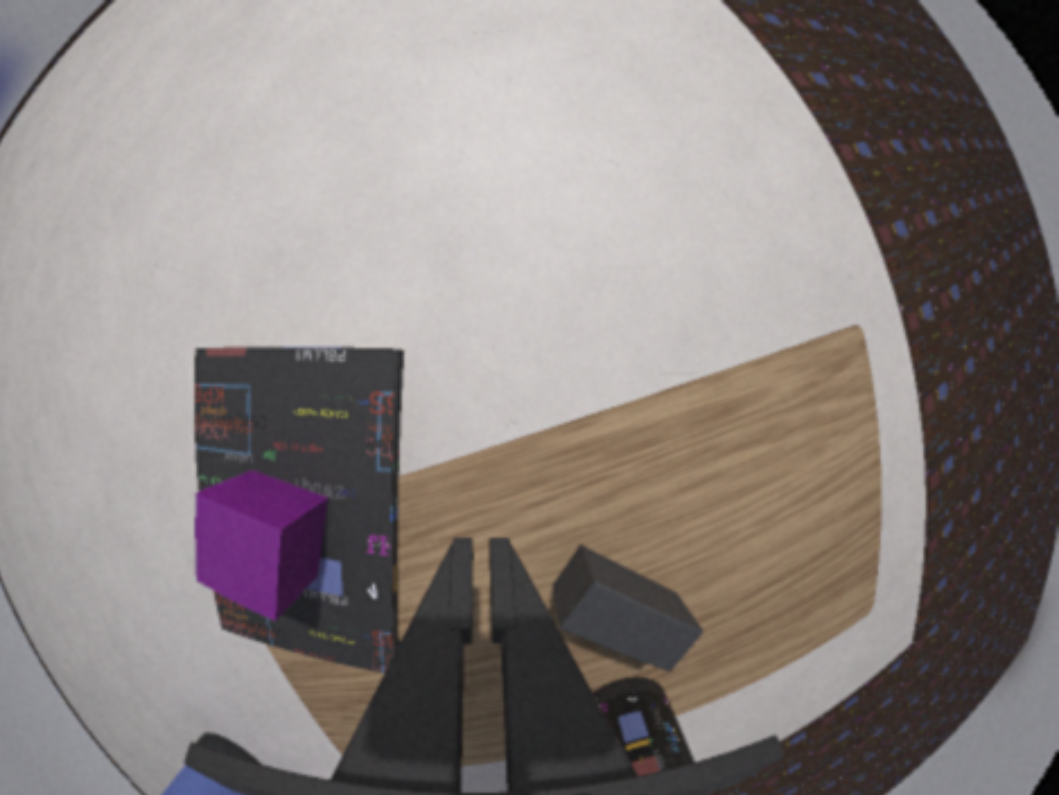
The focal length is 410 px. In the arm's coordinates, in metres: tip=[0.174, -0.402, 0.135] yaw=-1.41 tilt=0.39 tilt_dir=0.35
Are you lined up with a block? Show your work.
Block: pixel (624, 610)
Where the gripper would land: (493, 477)
Offset right in the picture ~ 0.063 m
Offset up in the picture ~ -0.054 m
Picture right, in the arm's axes = (cos(yaw), sin(yaw)) = (cos(-1.41), sin(-1.41)) = (0.160, -0.987)
Picture up, in the arm's axes = (-sin(yaw), cos(yaw)) = (0.987, 0.160)
Move = offset right * picture right + offset up * picture up = 0.063 * (0.160, -0.987) + (-0.054) * (0.987, 0.160) = (-0.043, -0.071) m
New position = tip + move = (0.174, -0.402) + (-0.043, -0.071) = (0.131, -0.473) m
Length of the move = sqrt((-0.043)**2 + (-0.071)**2) = 0.083 m
Lined up (within 0.02 m)? 0.083 >= 0.02, so no
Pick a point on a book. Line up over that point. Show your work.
Book: pixel (328, 452)
Where the gripper would land: (493, 477)
Offset right in the picture ~ -0.086 m
Offset up in the picture ~ 0.015 m
Picture right, in the arm's axes = (cos(yaw), sin(yaw)) = (cos(-1.41), sin(-1.41)) = (0.160, -0.987)
Picture up, in the arm's axes = (-sin(yaw), cos(yaw)) = (0.987, 0.160)
Move = offset right * picture right + offset up * picture up = -0.086 * (0.160, -0.987) + 0.015 * (0.987, 0.160) = (0.001, 0.087) m
New position = tip + move = (0.174, -0.402) + (0.001, 0.087) = (0.175, -0.315) m
Length of the move = sqrt(0.001**2 + 0.087**2) = 0.087 m
Lined up before the move (within 0.02 m)? 0.087 >= 0.02, so no
